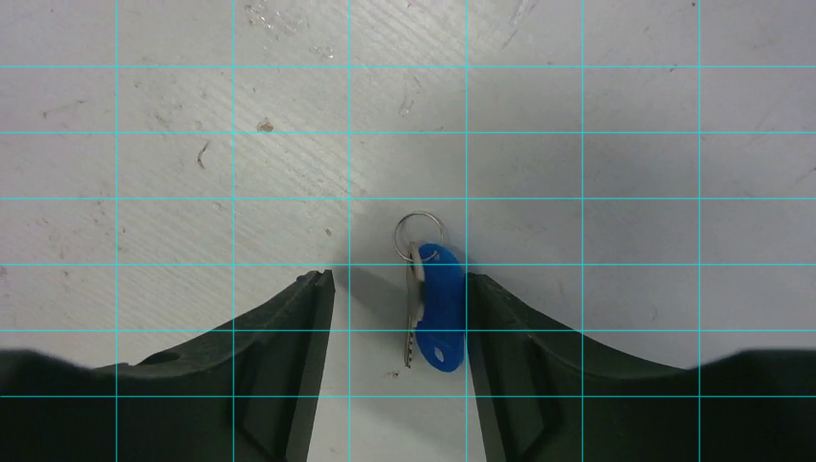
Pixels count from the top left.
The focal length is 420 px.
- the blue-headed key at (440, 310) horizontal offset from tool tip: Right by 1.6 centimeters.
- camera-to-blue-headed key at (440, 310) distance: 15.0 centimeters.
